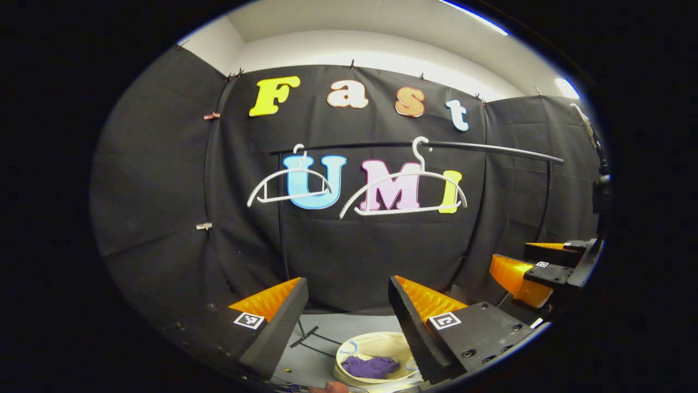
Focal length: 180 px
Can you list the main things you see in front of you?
Hangers, a rail, letters, a basket, cloth and gripper fingers

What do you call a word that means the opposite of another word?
A word with the opposite meaning is called an antonym.

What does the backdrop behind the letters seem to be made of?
It seems to be made of fabric.

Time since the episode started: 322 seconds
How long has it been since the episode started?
322 seconds

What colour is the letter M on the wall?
Pinkish purple

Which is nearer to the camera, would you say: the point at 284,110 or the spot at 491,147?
The spot at 491,147.

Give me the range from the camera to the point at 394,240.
37.3 inches.

